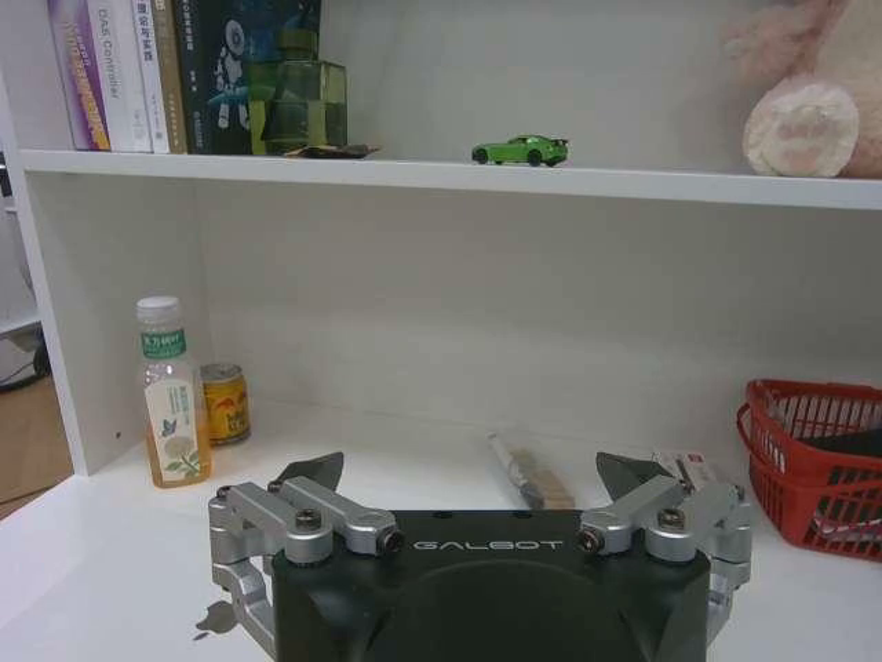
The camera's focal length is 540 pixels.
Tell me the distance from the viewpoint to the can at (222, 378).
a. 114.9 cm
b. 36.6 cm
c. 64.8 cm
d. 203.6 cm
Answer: c. 64.8 cm
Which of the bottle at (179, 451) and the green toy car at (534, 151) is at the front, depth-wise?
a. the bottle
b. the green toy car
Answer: b. the green toy car
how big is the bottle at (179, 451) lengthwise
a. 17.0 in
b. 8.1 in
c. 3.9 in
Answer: b. 8.1 in
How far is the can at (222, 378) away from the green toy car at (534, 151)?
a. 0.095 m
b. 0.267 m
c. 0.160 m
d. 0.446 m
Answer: d. 0.446 m
